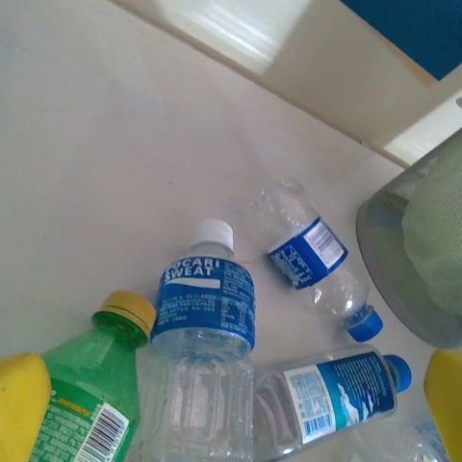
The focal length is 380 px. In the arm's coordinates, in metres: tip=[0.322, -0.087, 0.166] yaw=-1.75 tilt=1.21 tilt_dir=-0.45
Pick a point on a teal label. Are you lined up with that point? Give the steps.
Teal label: pixel (82, 428)
Going straight down, the gripper lands at: (109, 432)
Error right in the picture ≈ -0.012 m
Error up in the picture ≈ 0.000 m
Picture right, in the arm's axes = (cos(yaw), sin(yaw)) = (cos(-1.75), sin(-1.75)) = (-0.178, -0.984)
Picture up, in the arm's axes = (-sin(yaw), cos(yaw)) = (0.984, -0.178)
Move = error right · picture right + error up · picture up = -0.012 · (-0.178, -0.984) + 0.000 · (0.984, -0.178) = (0.002, 0.012) m
Goal = tip + move = (0.322, -0.087) + (0.002, 0.012) = (0.324, -0.075) m
Length of the move = √(0.002² + 0.012²) = 0.012 m
Lined up (within 0.02 m)? 0.012 < 0.02, so yes
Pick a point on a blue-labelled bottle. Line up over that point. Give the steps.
Blue-labelled bottle: pixel (300, 243)
Going straight down, the gripper lands at: (109, 432)
Error right in the picture ≈ 0.130 m
Error up in the picture ≈ 0.153 m
Picture right, in the arm's axes = (cos(yaw), sin(yaw)) = (cos(-1.75), sin(-1.75)) = (-0.178, -0.984)
Picture up, in the arm's axes = (-sin(yaw), cos(yaw)) = (0.984, -0.178)
Move = error right · picture right + error up · picture up = 0.130 · (-0.178, -0.984) + 0.153 · (0.984, -0.178) = (0.127, -0.155) m
Goal = tip + move = (0.322, -0.087) + (0.127, -0.155) = (0.449, -0.242) m
Length of the move = √(0.127² + (-0.155)²) = 0.200 m
Lined up already (within 0.02 m)? 0.200 ≥ 0.02, so no
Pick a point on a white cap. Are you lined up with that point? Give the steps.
White cap: pixel (211, 230)
Going straight down, the gripper lands at: (109, 432)
Error right in the picture ≈ 0.049 m
Error up in the picture ≈ 0.133 m
Picture right, in the arm's axes = (cos(yaw), sin(yaw)) = (cos(-1.75), sin(-1.75)) = (-0.178, -0.984)
Picture up, in the arm's axes = (-sin(yaw), cos(yaw)) = (0.984, -0.178)
Move = error right · picture right + error up · picture up = 0.049 · (-0.178, -0.984) + 0.133 · (0.984, -0.178) = (0.122, -0.072) m
Goal = tip + move = (0.322, -0.087) + (0.122, -0.072) = (0.444, -0.159) m
Length of the move = √(0.122² + (-0.072)²) = 0.142 m
Lined up (within 0.02 m)? 0.142 ≥ 0.02, so no
